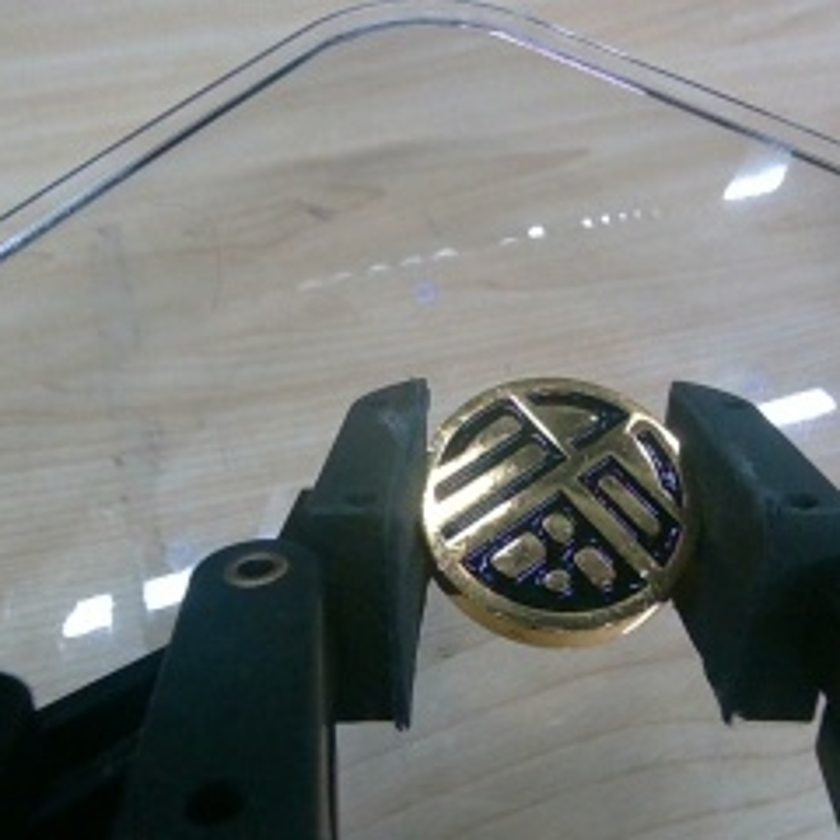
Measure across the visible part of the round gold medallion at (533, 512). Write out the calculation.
Physical span ≈ 2.8 cm
Edges: (425, 512), (687, 512)
Span in pixels = 687 - 425 = 262 px
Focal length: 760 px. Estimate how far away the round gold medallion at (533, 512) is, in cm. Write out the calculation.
Distance = focal length × physical span / span in pixels = 760 × 2.8 / 262 = 8.1 cm
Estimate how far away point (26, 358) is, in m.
0.195
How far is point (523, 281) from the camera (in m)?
0.219
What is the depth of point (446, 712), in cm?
14.7
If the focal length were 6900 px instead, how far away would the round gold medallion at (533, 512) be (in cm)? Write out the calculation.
Distance = focal length × physical span / span in pixels = 6900 × 2.8 / 262 = 73.7 cm
